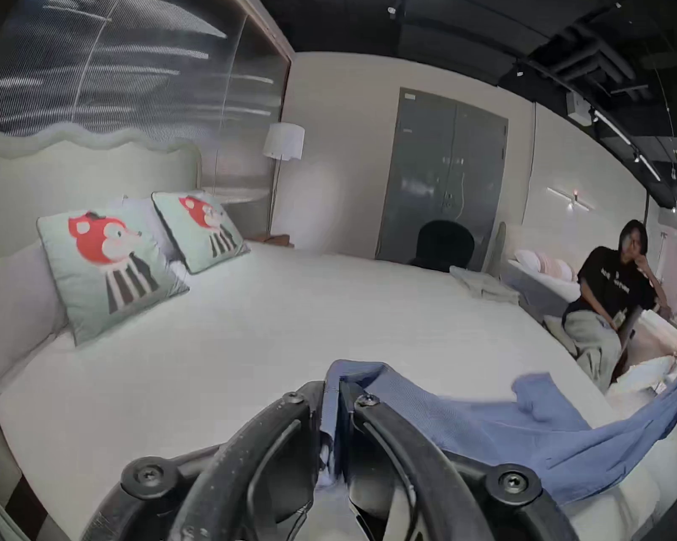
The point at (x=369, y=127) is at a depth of 2.53m.
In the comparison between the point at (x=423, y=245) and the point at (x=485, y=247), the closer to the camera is the point at (x=423, y=245).
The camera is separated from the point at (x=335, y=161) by 2.69m.
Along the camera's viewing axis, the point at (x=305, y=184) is 2.81m out.
